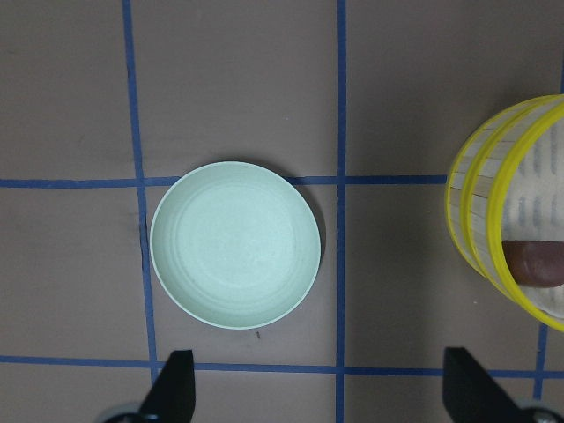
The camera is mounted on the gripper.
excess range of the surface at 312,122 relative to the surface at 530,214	0.085 m
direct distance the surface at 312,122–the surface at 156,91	0.186 m
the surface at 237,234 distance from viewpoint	0.493 m
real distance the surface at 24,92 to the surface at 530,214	0.573 m
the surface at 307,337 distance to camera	0.509 m
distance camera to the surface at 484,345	0.494 m
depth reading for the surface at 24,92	0.489 m
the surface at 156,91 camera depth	0.477 m
